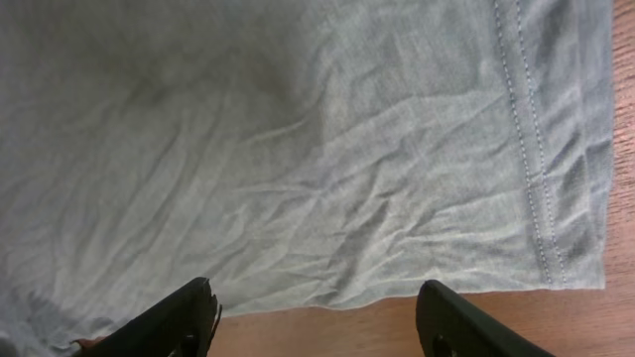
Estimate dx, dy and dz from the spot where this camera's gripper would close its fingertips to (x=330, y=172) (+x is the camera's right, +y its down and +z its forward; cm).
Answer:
(0.8, -3.7, 6.0)

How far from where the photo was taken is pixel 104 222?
217 mm

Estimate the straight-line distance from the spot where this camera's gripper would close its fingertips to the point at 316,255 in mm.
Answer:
92

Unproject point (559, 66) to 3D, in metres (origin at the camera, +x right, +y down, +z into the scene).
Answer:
(0.085, -0.038, 0.110)

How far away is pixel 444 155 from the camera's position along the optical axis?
137 mm

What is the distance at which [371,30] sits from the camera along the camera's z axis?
0.388ft

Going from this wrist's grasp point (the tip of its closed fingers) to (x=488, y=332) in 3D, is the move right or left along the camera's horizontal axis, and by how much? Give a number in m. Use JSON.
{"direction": "right", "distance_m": 0.034}

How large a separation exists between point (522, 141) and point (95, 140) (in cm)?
21.2

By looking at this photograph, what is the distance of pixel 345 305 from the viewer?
0.666 feet

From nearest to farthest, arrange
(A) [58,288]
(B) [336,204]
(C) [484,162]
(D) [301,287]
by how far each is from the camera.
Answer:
(C) [484,162]
(B) [336,204]
(D) [301,287]
(A) [58,288]

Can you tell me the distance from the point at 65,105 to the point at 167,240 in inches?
3.81

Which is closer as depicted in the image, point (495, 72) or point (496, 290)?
point (495, 72)

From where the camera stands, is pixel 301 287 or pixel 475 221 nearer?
pixel 475 221

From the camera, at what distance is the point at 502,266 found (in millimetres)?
160

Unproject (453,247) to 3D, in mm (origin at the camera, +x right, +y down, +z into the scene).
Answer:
(70, 35, 160)

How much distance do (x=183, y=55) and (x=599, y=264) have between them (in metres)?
0.211

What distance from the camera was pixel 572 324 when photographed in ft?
0.558

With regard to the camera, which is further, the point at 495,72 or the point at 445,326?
the point at 495,72

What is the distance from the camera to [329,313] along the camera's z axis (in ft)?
0.694

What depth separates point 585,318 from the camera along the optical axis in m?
0.166

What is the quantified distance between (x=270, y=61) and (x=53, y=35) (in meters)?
0.108

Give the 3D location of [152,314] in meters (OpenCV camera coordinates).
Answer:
(-0.035, 0.029, 0.068)

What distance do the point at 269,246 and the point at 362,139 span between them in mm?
90

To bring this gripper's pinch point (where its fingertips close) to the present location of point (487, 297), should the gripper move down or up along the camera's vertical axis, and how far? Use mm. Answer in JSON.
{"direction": "down", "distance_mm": 31}

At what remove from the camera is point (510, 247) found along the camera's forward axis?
0.502 ft

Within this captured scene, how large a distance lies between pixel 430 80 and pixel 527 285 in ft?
0.391

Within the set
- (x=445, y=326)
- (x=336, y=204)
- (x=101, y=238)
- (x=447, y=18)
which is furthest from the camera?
(x=101, y=238)
